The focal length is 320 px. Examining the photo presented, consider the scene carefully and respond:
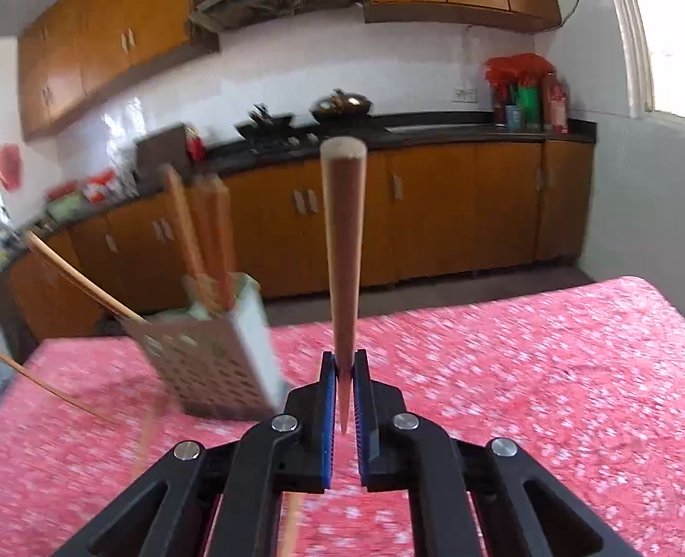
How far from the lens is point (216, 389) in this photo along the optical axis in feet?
0.938

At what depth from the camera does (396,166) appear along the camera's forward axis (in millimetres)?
1290

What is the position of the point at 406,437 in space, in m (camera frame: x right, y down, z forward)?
(0.016, 0.040, 0.071)

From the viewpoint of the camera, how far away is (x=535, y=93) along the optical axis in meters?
1.319

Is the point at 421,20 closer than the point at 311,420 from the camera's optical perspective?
No

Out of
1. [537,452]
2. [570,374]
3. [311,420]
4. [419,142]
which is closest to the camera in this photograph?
[311,420]

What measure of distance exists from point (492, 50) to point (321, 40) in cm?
104.7

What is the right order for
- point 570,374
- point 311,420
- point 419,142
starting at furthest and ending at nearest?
point 419,142 > point 570,374 > point 311,420

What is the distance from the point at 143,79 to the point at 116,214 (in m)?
0.923

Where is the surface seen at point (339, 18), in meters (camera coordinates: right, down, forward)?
(-0.018, -1.498, 1.369)

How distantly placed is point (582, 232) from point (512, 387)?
66.14 inches

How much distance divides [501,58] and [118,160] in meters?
2.513

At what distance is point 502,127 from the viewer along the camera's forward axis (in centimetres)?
143.0

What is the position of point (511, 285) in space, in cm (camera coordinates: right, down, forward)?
(87.1, 3.6, 147.4)

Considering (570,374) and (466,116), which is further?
(466,116)

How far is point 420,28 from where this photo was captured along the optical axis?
1387 mm

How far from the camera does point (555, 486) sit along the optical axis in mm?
47

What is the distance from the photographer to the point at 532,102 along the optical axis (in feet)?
4.428

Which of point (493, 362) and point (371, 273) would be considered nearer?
point (493, 362)

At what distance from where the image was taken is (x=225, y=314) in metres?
0.231

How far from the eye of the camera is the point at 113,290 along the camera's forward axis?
1581 millimetres

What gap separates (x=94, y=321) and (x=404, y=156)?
203.6 centimetres

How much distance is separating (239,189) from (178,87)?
100.5cm
